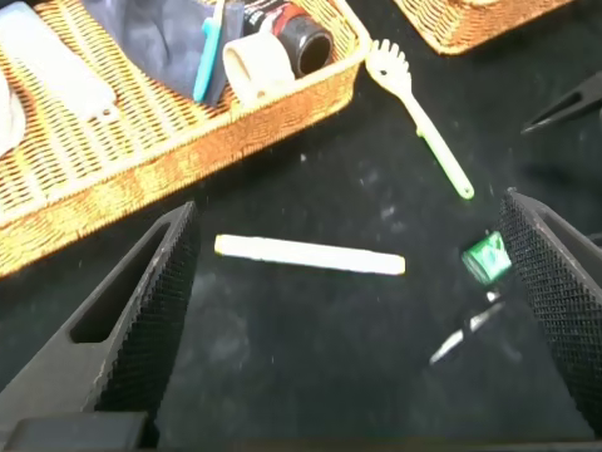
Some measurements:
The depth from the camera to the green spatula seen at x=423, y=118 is 14.9 in.
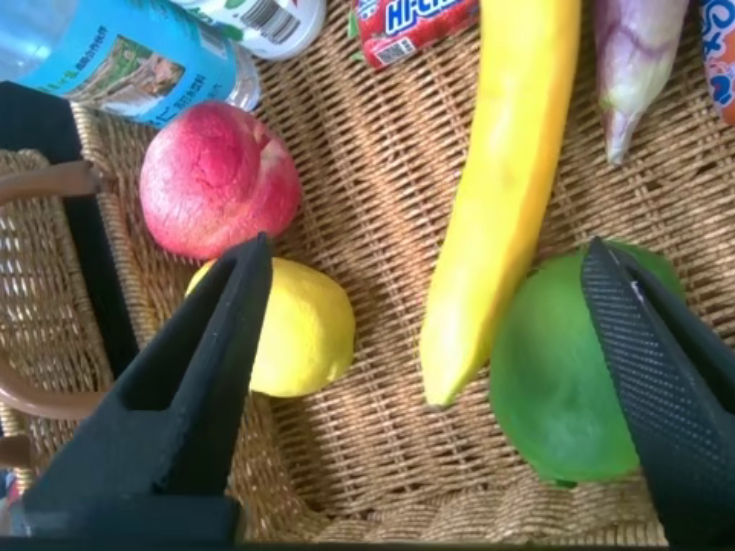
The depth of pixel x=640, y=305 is 3.8 in.
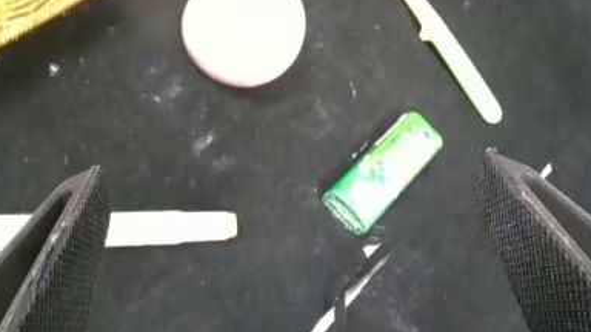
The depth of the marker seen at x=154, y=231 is 9.5 in.
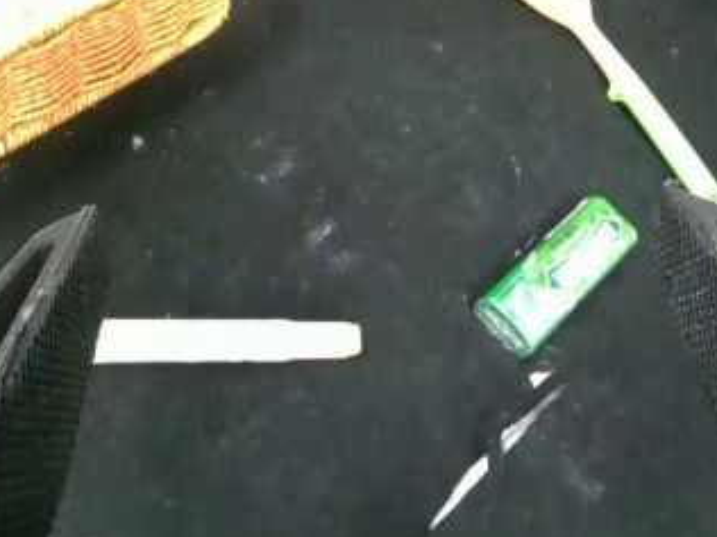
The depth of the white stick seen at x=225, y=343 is 11.2 in.
